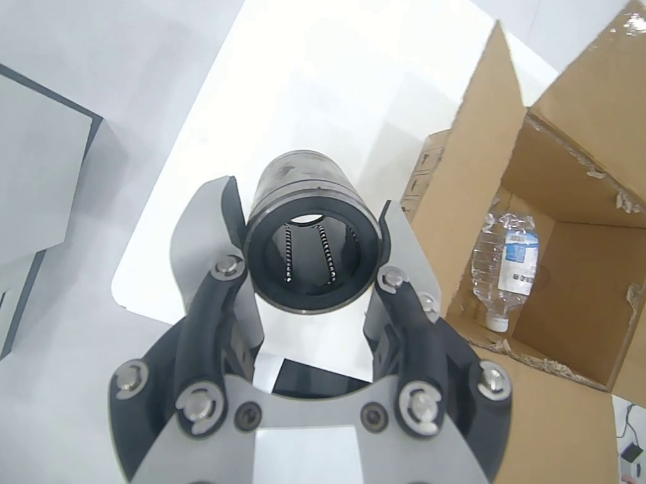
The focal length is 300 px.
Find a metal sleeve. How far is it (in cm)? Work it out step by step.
Location: (307, 194)
Opposite edges: (248, 216), (382, 255)
Span in the image = sqrt((382 - 248)**2 + (255 - 216)**2) = 140 px
Actual span ~ 4.8 cm
Distance = focal length * actual span / span in the image = 300 * 4.8 / 140 = 10.3 cm
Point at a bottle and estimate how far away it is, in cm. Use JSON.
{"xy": [506, 264], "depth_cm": 43.0}
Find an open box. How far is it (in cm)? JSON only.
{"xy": [572, 175], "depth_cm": 35.5}
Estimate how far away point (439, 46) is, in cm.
43.8
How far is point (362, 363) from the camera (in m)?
0.433
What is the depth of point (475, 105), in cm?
20.8
